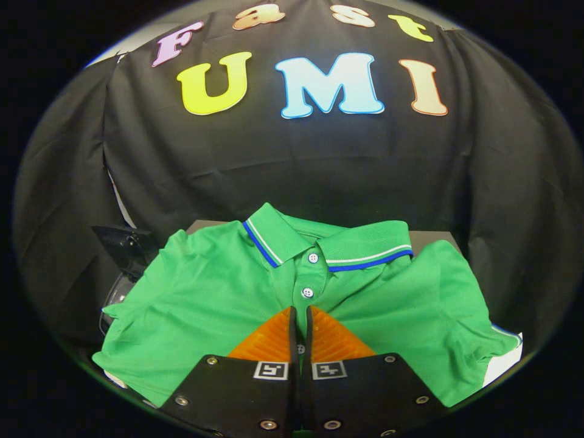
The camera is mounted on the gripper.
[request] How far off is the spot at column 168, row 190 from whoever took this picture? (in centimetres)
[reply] 75.5
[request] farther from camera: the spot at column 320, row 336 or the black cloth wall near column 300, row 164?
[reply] black cloth wall near column 300, row 164
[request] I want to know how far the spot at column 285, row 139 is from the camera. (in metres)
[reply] 0.668
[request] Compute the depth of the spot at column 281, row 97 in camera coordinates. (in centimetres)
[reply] 58.7
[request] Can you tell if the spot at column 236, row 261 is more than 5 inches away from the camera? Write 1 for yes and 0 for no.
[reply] 1
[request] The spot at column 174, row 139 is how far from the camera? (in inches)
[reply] 25.8
